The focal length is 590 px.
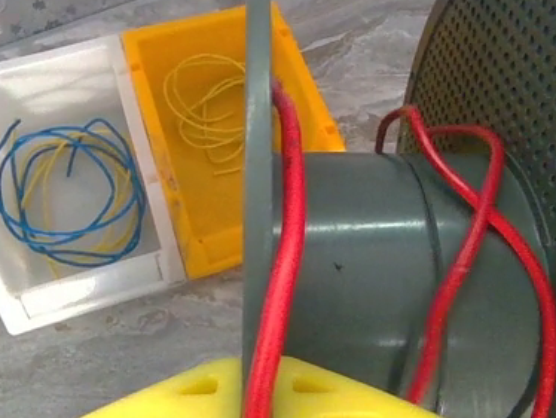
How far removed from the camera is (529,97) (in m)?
0.128

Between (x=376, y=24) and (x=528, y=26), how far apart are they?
433 millimetres

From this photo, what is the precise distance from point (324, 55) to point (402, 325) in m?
0.422

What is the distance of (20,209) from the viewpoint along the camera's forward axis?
1.325 feet

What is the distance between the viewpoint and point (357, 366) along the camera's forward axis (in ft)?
0.422

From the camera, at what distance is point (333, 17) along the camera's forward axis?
21.14 inches

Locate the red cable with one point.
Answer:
(284, 243)

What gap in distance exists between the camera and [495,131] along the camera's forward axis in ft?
0.470

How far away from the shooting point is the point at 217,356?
1.343ft

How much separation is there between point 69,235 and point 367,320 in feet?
1.126

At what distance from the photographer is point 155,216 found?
1.217ft

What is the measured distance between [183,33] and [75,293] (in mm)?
202

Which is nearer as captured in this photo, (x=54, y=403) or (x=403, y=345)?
(x=403, y=345)

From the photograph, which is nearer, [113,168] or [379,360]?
[379,360]

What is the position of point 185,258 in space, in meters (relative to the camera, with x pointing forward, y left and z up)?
(0.389, 0.062, -0.032)

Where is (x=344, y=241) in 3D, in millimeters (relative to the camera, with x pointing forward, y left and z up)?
(125, -14, -7)

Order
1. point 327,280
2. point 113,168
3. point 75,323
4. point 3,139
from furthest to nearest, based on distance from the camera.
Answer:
point 113,168 → point 75,323 → point 3,139 → point 327,280

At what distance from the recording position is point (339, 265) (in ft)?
0.410

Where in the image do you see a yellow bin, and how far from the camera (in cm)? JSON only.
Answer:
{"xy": [167, 49], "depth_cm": 42.9}
